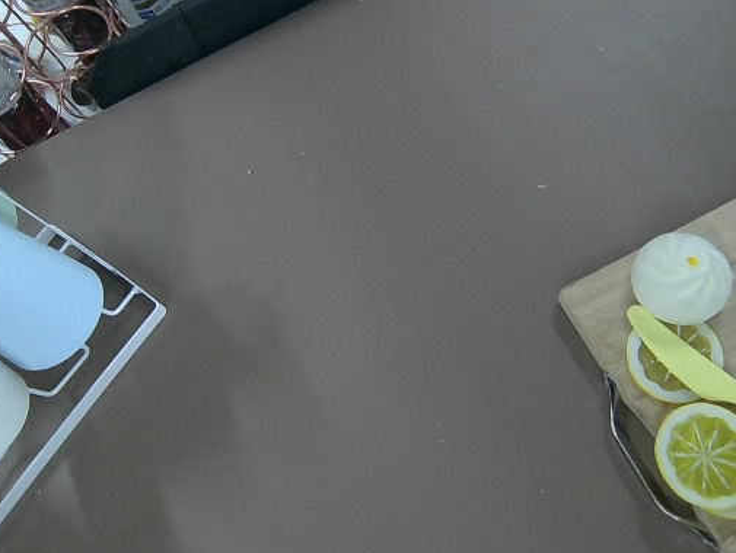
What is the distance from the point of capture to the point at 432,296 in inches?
19.03

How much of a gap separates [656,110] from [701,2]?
11.0 cm

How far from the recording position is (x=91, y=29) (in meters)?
0.654

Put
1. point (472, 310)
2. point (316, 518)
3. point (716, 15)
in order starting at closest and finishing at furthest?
point (316, 518) → point (472, 310) → point (716, 15)

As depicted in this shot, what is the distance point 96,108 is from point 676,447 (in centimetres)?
55.4

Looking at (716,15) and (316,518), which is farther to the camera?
(716,15)

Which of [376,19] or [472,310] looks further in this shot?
[376,19]

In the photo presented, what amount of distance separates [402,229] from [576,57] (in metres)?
0.200

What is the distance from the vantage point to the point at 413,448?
0.445 metres

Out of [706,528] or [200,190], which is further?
[200,190]

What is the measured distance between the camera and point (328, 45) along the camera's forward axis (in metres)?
0.585

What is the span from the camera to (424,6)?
0.583 metres

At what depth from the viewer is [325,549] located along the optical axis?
43.1cm

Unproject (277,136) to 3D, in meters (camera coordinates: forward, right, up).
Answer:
(0.559, -0.074, 0.115)

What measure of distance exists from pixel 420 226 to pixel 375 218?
3.6cm

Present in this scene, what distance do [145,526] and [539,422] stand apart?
0.271 m

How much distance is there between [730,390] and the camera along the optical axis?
40.2 cm

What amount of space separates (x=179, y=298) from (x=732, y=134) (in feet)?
1.402

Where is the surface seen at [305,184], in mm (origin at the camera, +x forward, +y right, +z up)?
(537, -50, 73)

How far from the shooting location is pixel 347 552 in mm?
428

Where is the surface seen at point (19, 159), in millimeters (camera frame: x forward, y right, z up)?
(597, -306, 102)

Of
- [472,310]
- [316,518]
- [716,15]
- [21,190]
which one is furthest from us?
[21,190]

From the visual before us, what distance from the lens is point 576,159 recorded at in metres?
0.505
